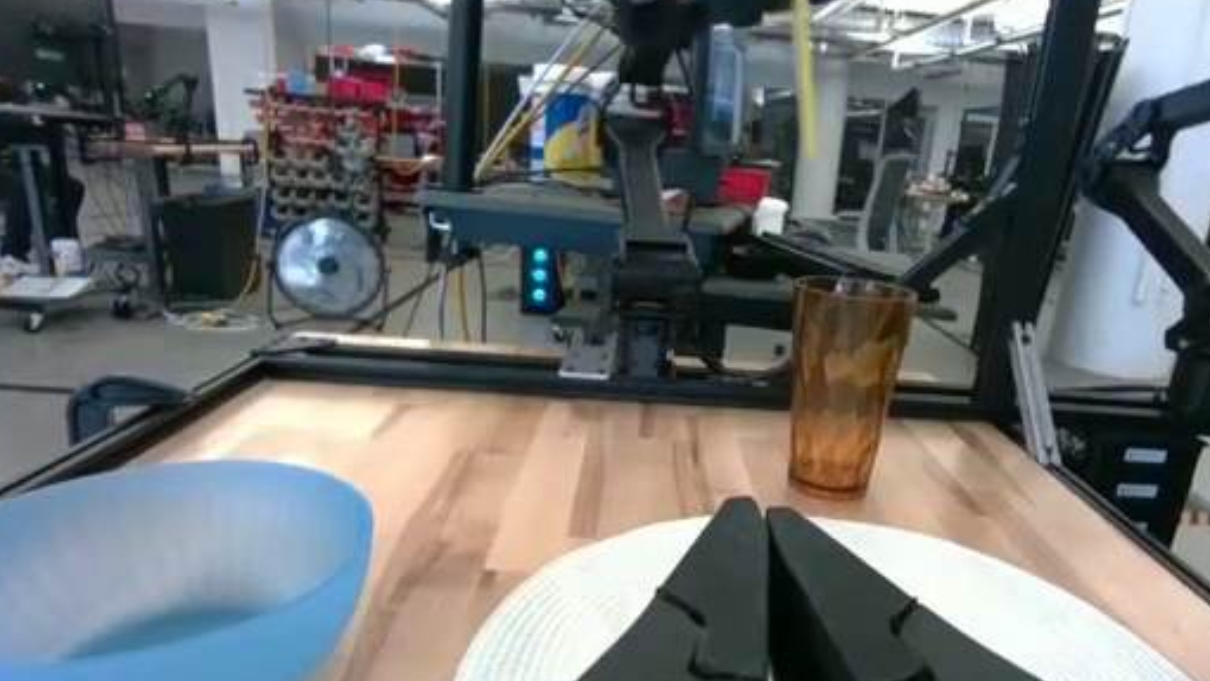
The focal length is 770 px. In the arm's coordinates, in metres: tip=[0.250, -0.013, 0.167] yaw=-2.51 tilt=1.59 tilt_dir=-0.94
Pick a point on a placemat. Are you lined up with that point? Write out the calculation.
Placemat: at (1004, 611)
Going straight down, the gripper lands: below the image
Gap right in the image ≈ 0.154 m
Gap up in the image ≈ 0.229 m
Image right, in the arm's axes = (cos(yaw), sin(yaw)) = (cos(-2.51), sin(-2.51)) = (-0.807, -0.590)
Image up, in the arm's axes = (-sin(yaw), cos(yaw)) = (0.590, -0.807)
Move = gap right × image right + gap up × image up = 0.154 × (-0.807, -0.590) + 0.229 × (0.590, -0.807) = (0.011, -0.276) m
Target = tip + move = (0.250, -0.013) + (0.011, -0.276) = (0.261, -0.289) m
Length of the move = √(0.011² + (-0.276)²) = 0.276 m
Lined up (within 0.02 m)? 0.276 ≥ 0.02, so no
